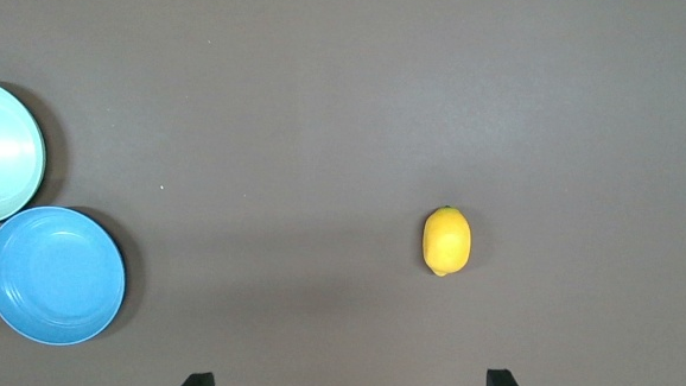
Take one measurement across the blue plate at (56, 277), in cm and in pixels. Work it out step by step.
Real size ≈ 19.8 cm
Opposite edges: (62, 207), (62, 345)
Size in pixels = 345 - 207 = 138 px
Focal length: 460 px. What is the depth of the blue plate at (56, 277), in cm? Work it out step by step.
Distance from the camera = focal length × real size / size in pixels = 460 × 19.8 / 138 = 66.0 cm
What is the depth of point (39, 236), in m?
0.65
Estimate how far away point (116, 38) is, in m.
0.62
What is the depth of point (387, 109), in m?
0.62
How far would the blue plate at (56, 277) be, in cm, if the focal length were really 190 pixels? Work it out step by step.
Distance from the camera = focal length × real size / size in pixels = 190 × 19.8 / 138 = 27.3 cm
